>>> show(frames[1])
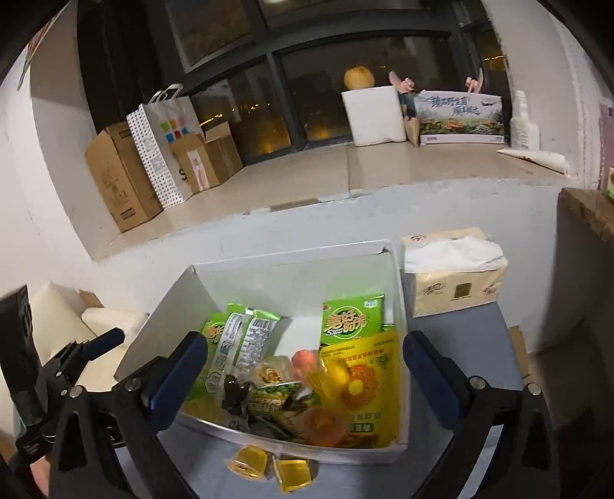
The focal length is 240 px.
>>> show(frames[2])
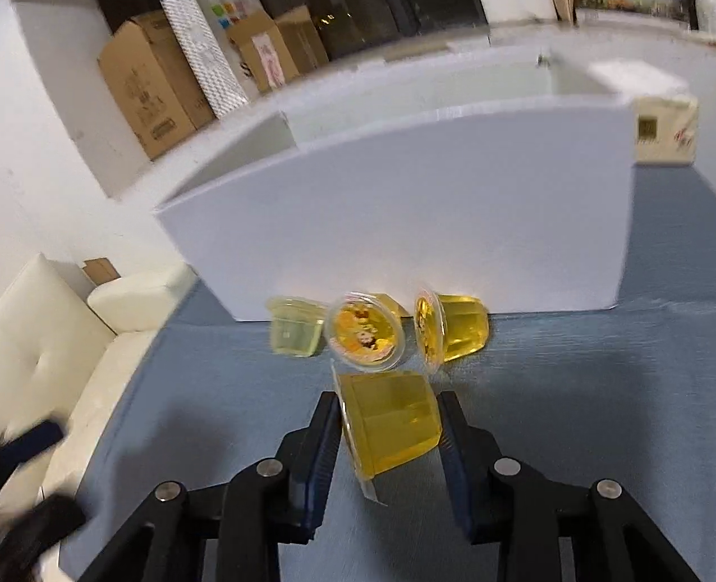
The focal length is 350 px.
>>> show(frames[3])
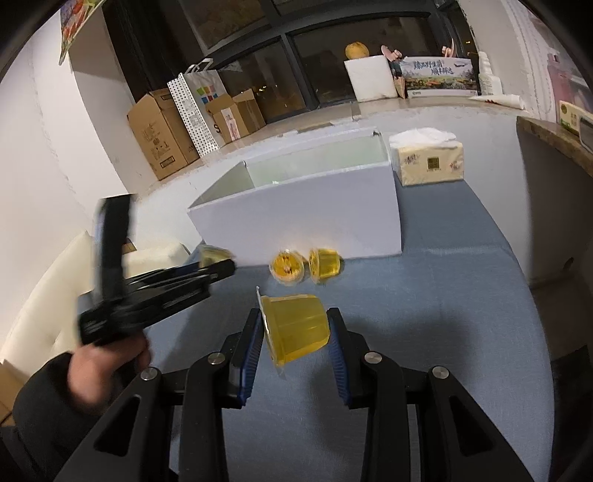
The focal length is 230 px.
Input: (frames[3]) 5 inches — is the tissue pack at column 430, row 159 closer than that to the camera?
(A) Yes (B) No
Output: B
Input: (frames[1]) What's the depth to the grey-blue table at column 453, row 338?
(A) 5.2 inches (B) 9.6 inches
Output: B
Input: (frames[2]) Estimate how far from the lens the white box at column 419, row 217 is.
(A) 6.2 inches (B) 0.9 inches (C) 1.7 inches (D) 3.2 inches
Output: A
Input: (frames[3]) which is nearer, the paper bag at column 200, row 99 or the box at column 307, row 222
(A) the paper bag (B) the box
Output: B
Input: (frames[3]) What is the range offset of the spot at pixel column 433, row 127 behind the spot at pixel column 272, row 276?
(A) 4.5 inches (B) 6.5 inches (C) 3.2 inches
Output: C
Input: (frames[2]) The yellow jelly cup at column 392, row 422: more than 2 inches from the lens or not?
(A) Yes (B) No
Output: A
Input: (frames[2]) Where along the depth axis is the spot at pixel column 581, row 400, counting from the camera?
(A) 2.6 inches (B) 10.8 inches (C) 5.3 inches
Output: C
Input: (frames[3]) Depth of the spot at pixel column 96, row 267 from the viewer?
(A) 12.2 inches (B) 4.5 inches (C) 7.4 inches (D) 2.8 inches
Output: B
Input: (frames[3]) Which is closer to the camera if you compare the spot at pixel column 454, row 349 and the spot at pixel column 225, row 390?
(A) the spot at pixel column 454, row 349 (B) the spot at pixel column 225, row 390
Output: B
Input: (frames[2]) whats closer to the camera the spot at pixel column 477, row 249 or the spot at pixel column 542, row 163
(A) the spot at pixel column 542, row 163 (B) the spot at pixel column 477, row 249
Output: A
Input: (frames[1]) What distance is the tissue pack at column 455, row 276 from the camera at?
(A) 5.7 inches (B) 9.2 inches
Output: B
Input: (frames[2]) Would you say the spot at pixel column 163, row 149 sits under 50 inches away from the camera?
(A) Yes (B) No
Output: A
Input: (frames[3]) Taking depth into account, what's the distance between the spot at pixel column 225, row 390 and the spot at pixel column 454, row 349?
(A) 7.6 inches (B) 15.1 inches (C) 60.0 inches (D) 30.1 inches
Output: A
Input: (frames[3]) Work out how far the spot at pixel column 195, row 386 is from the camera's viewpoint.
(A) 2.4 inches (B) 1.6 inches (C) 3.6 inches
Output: A
